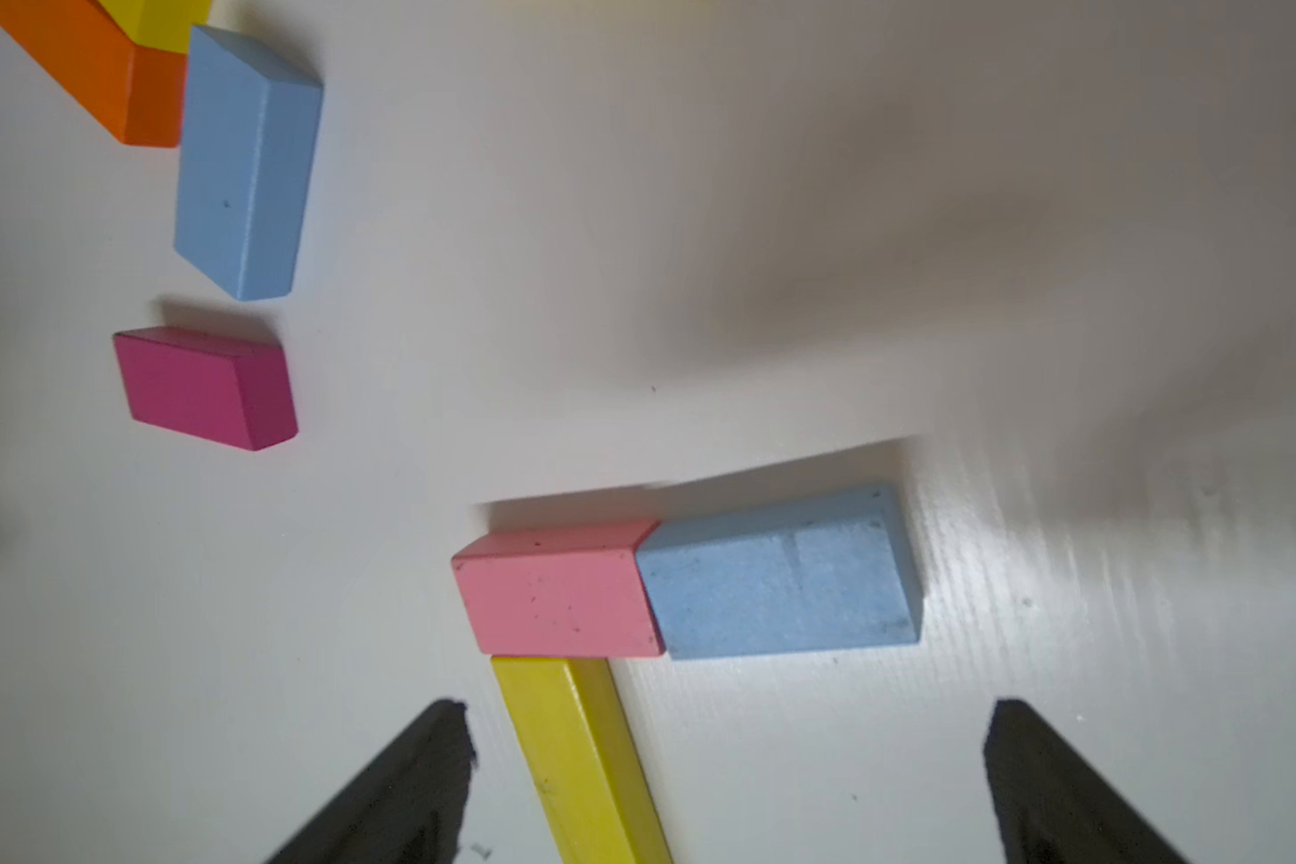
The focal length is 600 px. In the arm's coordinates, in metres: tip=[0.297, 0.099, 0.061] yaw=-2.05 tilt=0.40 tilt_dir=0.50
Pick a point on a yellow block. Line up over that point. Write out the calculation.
Yellow block: pixel (561, 695)
Where the gripper would land: (781, 609)
Offset right in the picture ~ -0.062 m
Offset up in the picture ~ -0.039 m
Picture right, in the arm's axes = (cos(yaw), sin(yaw)) = (cos(-2.05), sin(-2.05)) = (-0.461, -0.887)
Picture up, in the arm's axes = (-sin(yaw), cos(yaw)) = (0.887, -0.461)
Move = offset right * picture right + offset up * picture up = -0.062 * (-0.461, -0.887) + (-0.039) * (0.887, -0.461) = (-0.006, 0.073) m
Goal = tip + move = (0.297, 0.099) + (-0.006, 0.073) = (0.291, 0.172) m
Distance to move = sqrt((-0.006)**2 + 0.073**2) = 0.073 m
Lined up already (within 0.02 m)? 0.073 >= 0.02, so no
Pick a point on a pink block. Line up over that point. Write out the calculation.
Pink block: pixel (210, 387)
Where the gripper would land: (781, 609)
Offset right in the picture ~ -0.178 m
Offset up in the picture ~ 0.034 m
Picture right, in the arm's axes = (cos(yaw), sin(yaw)) = (cos(-2.05), sin(-2.05)) = (-0.461, -0.887)
Picture up, in the arm's axes = (-sin(yaw), cos(yaw)) = (0.887, -0.461)
Move = offset right * picture right + offset up * picture up = -0.178 * (-0.461, -0.887) + 0.034 * (0.887, -0.461) = (0.112, 0.142) m
Goal = tip + move = (0.297, 0.099) + (0.112, 0.142) = (0.409, 0.241) m
Distance to move = sqrt(0.112**2 + 0.142**2) = 0.181 m
Lined up already (within 0.02 m)? 0.181 >= 0.02, so no
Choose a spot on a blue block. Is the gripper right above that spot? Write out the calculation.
Blue block: pixel (252, 101)
Where the gripper would land: (781, 609)
Offset right in the picture ~ -0.137 m
Offset up in the picture ~ 0.106 m
Picture right, in the arm's axes = (cos(yaw), sin(yaw)) = (cos(-2.05), sin(-2.05)) = (-0.461, -0.887)
Picture up, in the arm's axes = (-sin(yaw), cos(yaw)) = (0.887, -0.461)
Move = offset right * picture right + offset up * picture up = -0.137 * (-0.461, -0.887) + 0.106 * (0.887, -0.461) = (0.157, 0.073) m
Goal = tip + move = (0.297, 0.099) + (0.157, 0.073) = (0.454, 0.172) m
Distance to move = sqrt(0.157**2 + 0.073**2) = 0.173 m
Lined up (within 0.02 m)? 0.173 >= 0.02, so no
